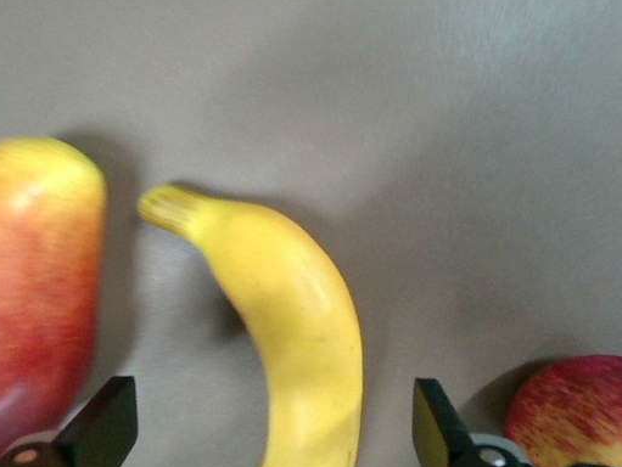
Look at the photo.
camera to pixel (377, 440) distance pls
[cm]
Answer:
I'd estimate 19.9 cm.
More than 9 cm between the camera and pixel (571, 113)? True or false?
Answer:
true
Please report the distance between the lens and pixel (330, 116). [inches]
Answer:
Somewhere near 7.3 in.
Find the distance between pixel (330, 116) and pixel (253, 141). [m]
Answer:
Around 0.032 m.
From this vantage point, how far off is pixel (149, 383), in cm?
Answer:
Depth: 19.7 cm.
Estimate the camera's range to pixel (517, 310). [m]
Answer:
Maybe 0.193 m.
